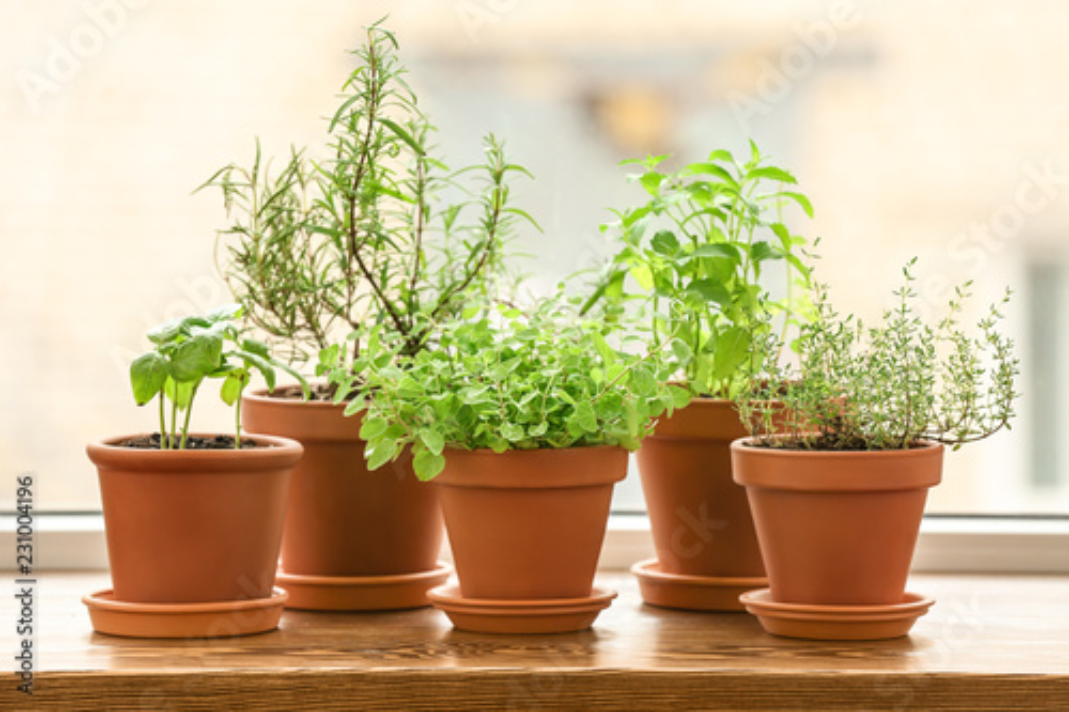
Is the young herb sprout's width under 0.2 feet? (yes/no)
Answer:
No
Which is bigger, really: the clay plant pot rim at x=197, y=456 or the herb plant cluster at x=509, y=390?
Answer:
herb plant cluster
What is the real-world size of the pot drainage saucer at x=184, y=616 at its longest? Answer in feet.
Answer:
0.4
